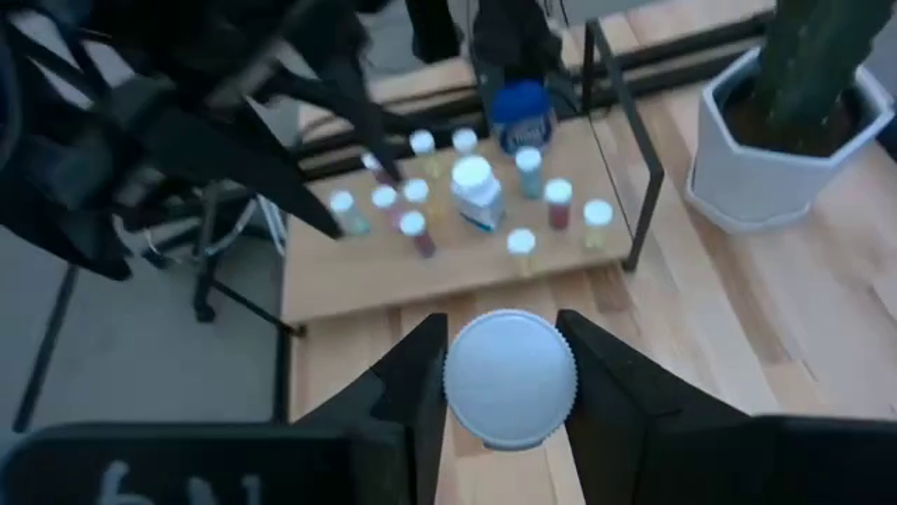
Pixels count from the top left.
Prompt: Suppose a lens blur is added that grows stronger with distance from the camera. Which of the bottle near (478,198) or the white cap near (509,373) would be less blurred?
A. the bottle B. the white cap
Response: B

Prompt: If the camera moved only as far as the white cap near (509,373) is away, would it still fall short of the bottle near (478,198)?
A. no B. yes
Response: B

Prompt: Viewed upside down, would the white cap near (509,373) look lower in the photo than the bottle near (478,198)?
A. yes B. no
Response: B

